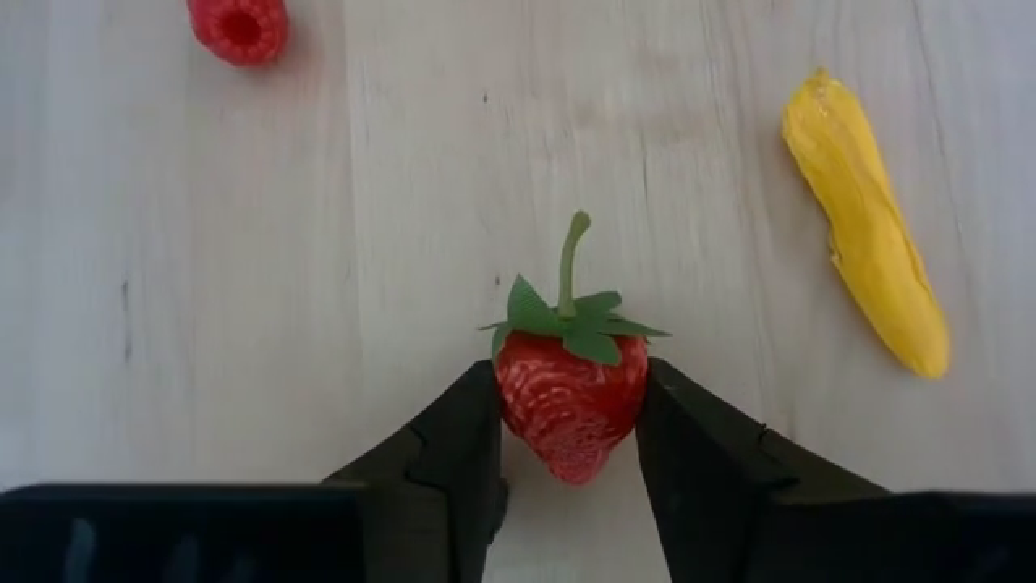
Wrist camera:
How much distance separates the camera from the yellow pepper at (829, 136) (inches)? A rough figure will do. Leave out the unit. 4
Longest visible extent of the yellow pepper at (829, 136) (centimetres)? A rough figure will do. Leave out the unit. 7
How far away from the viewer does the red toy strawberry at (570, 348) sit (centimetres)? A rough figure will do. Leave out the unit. 9
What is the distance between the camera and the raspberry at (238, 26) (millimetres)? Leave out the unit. 131
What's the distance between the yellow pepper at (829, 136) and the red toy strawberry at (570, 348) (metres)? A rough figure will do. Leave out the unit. 0.08
